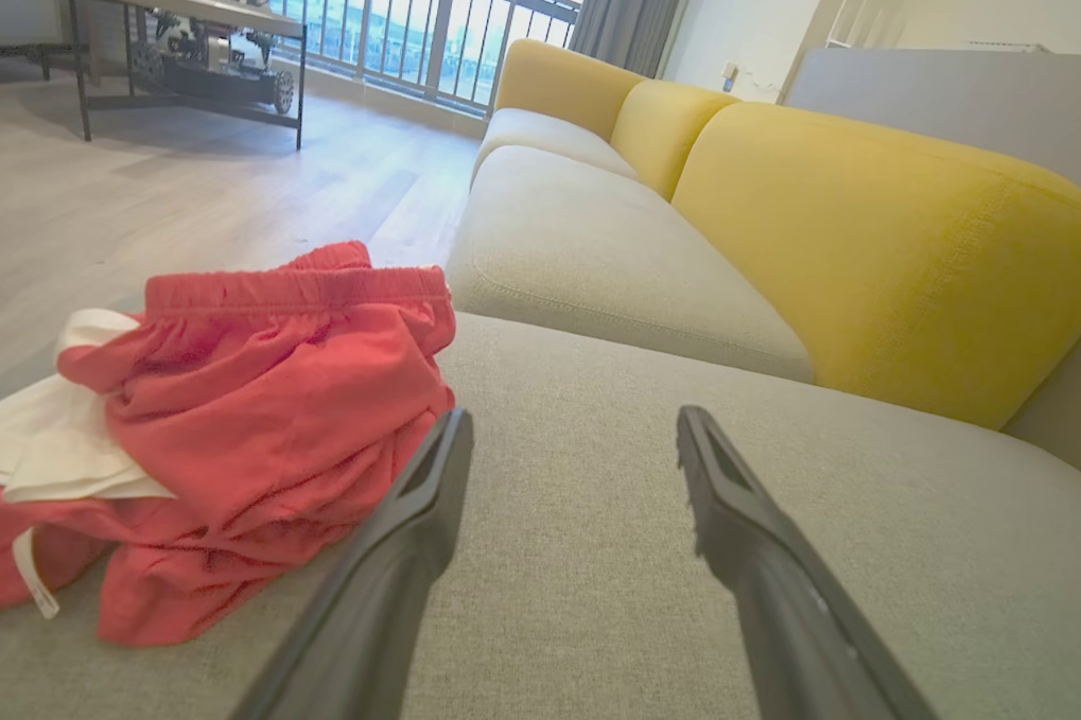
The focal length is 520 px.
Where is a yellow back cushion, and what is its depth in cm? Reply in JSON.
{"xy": [926, 251], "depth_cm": 70.1}
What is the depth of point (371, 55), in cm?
347.8
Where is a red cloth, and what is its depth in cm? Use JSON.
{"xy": [271, 381], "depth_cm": 18.8}
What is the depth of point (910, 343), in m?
0.729
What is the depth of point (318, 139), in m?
2.345
